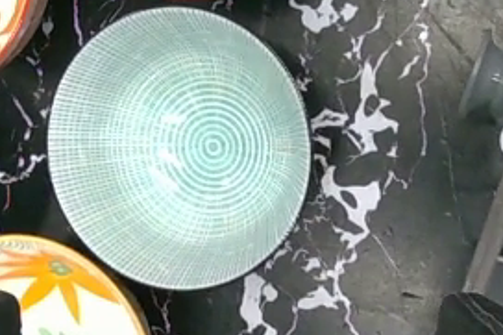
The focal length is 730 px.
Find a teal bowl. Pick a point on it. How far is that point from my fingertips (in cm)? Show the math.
Where the fingertips would meet: pixel (227, 305), depth ≈ 14.9 cm
Teal bowl: pixel (182, 147), depth ≈ 32.4 cm
Ahead = object depth - fingertip depth = 32.4 - 14.9 = 17.5 cm
Right of the fingertips ≈ -3.0 cm
Down from the fingertips ≈ -5.1 cm
Total distance = √(ahead² + right² + down²) = √(17.5² + (-3.0)² + (-5.1)²) = 18.5 cm
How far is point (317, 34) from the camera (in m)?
0.321
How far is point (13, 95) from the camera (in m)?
0.366
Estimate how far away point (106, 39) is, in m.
0.287
